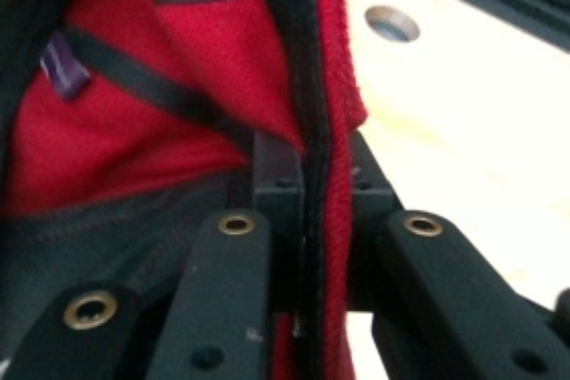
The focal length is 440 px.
How far away from the viewer does the purple tag at pixel <67, 67> sit (centimetres)? Roughly is fine.

17

What is the longest dimension of the purple tag at pixel <67, 67> (centimetres)? Roughly is fine.

2

